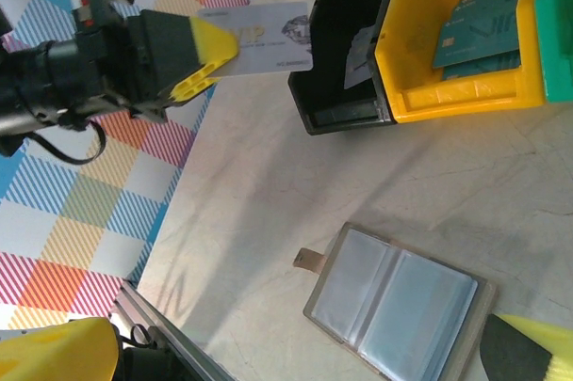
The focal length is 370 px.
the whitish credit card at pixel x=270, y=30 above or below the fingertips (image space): Above.
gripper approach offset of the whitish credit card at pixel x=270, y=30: 24.4 cm.
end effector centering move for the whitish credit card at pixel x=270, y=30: 1.9 cm to the left / 6.1 cm up.
